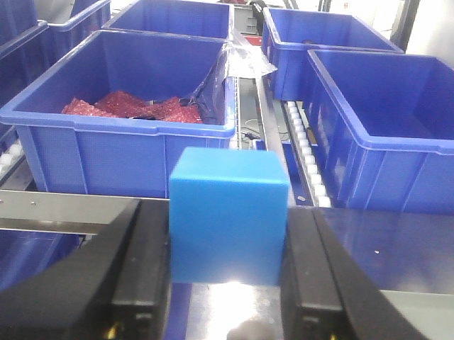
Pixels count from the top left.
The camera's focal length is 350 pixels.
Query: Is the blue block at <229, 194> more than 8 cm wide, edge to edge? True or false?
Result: False
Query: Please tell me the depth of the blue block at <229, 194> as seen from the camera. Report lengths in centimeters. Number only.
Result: 9.5
